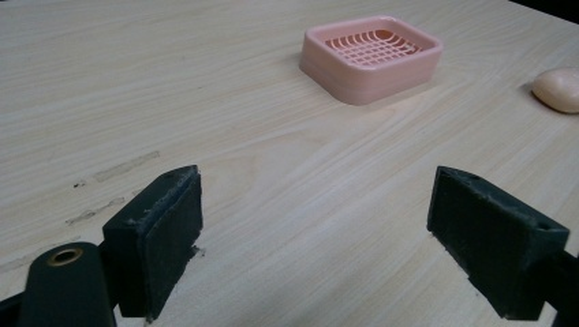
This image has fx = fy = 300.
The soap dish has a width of 12.7 cm.
